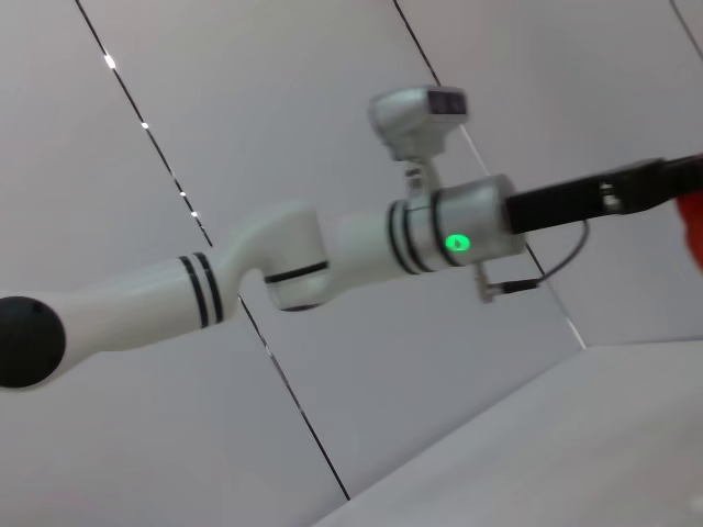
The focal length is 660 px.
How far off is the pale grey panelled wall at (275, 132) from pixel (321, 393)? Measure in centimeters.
36.2 cm
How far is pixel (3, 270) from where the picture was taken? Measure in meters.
0.804 m
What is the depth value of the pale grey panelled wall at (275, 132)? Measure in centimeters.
91.0 cm
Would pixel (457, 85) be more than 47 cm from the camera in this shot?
yes
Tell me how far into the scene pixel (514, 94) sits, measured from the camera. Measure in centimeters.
86.7 cm
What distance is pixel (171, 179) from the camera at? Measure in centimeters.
86.6 cm
